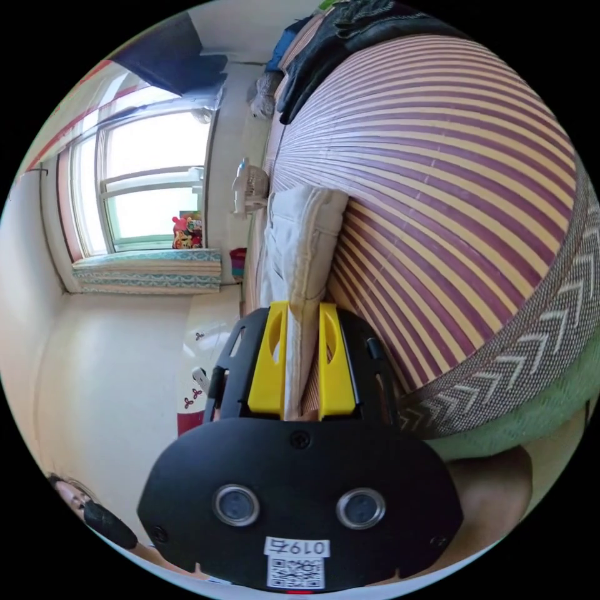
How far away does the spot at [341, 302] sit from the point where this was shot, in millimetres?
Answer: 214 mm.
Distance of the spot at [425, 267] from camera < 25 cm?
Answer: Yes.
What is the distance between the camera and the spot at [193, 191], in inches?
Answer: 69.6 in.
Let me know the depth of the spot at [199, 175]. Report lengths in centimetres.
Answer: 164.6 cm.
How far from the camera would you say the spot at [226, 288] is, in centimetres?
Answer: 270.0 cm.
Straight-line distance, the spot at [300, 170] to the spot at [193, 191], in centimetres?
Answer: 234.6 cm.
